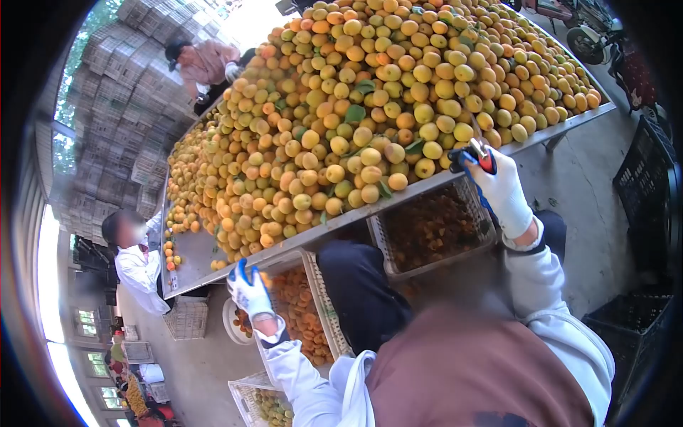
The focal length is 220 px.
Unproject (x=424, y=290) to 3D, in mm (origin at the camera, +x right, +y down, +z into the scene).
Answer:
(308, 297, 841)

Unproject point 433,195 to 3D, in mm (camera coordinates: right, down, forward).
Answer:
(323, -90, 807)

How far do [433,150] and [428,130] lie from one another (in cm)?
4.6

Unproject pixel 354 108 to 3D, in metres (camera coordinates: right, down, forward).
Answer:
(0.009, -0.266, 0.481)

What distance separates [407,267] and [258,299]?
21.33 inches

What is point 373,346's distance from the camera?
1.393 ft

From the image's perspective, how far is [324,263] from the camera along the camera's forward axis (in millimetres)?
445

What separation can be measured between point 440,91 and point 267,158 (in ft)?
1.66

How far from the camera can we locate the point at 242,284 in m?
0.43

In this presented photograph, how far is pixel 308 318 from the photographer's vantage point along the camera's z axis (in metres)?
0.83

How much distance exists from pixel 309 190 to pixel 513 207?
1.470 feet

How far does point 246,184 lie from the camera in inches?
23.85

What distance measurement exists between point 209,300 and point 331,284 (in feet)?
4.32

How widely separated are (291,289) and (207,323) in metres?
1.00

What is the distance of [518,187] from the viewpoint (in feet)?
0.77

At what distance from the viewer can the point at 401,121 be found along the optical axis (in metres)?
0.46

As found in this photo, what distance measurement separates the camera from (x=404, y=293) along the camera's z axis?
2.714ft

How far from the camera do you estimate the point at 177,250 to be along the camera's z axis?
897mm
